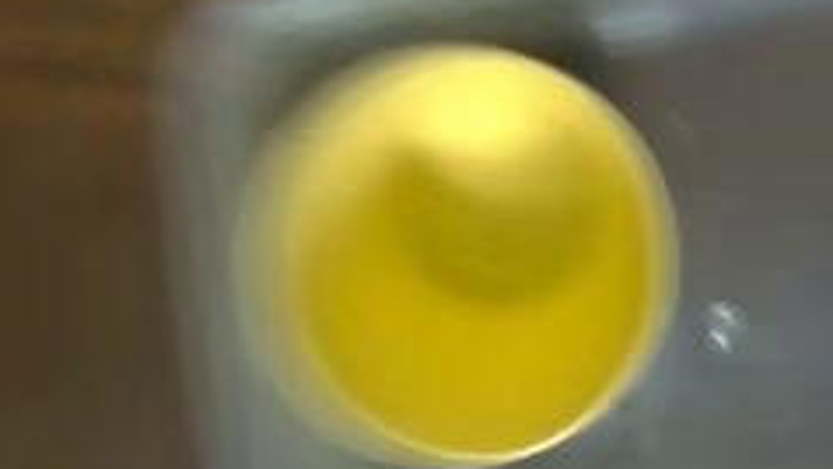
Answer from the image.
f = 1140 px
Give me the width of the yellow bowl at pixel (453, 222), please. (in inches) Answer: 3.2 inches
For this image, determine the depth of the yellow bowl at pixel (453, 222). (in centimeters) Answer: 23.5 centimeters
